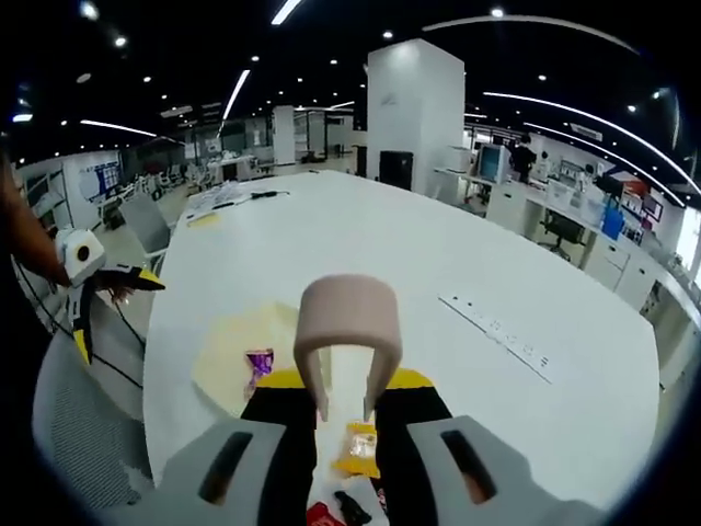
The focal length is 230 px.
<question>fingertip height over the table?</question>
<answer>about 173 mm</answer>
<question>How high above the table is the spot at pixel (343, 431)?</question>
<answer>about 0 mm</answer>
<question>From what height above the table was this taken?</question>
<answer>about 287 mm</answer>
